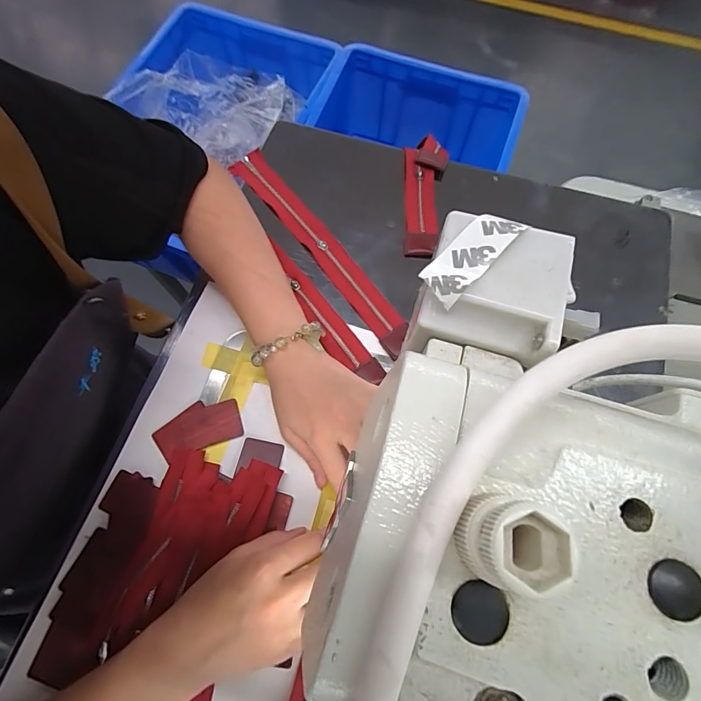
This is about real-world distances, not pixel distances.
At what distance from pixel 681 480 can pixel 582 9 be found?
2513 millimetres

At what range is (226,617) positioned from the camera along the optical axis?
261 millimetres

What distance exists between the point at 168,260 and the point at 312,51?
520mm

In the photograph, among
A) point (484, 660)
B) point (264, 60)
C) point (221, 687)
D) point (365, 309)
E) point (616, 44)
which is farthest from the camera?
point (616, 44)

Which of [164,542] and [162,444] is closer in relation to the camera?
[164,542]

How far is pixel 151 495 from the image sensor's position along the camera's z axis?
343 mm

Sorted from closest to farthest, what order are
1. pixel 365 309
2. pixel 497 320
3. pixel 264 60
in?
pixel 497 320
pixel 365 309
pixel 264 60

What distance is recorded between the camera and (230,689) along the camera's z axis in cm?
29.9

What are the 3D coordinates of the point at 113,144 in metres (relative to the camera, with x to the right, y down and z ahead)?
(-0.167, -0.146, 0.286)

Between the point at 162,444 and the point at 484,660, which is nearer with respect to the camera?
the point at 484,660

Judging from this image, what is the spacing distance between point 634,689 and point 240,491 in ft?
0.972

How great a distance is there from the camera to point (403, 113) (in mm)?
875

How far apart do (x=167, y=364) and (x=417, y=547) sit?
1.148ft

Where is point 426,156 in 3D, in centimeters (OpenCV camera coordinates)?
(8.6, -22.0, 45.7)

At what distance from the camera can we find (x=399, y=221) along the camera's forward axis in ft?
1.441

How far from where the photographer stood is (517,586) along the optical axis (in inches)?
2.87

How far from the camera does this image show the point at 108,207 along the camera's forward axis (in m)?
0.304

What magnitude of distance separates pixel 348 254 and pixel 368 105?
0.640 m

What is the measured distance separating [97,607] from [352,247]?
386mm

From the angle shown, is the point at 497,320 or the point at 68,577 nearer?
the point at 497,320

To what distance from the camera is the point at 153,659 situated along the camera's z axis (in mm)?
255

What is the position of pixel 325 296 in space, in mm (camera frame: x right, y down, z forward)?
(-26, -54, 408)

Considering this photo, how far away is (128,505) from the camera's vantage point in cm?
34.3
